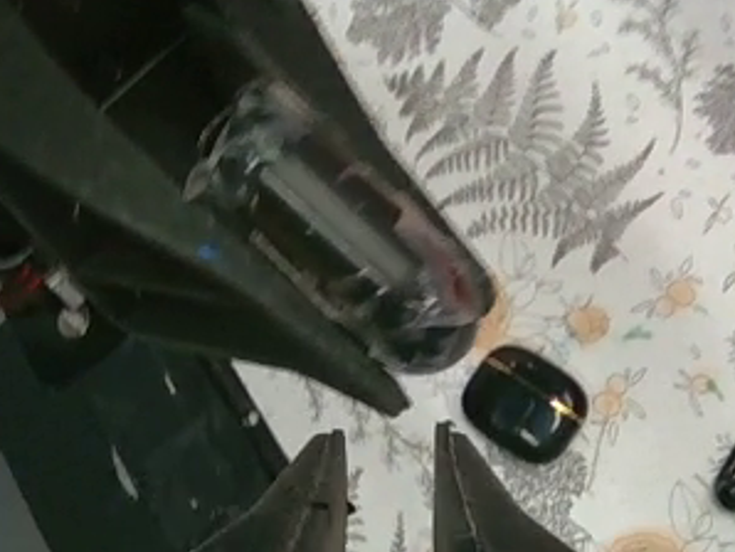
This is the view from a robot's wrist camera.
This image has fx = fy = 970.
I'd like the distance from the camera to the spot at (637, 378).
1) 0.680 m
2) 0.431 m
2
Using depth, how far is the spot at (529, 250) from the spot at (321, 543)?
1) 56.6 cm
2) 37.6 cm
2
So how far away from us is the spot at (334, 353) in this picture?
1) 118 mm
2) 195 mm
2
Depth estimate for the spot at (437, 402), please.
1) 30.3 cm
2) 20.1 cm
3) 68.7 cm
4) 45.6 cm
4
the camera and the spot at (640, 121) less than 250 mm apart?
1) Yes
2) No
2
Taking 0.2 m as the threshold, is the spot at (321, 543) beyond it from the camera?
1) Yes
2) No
2
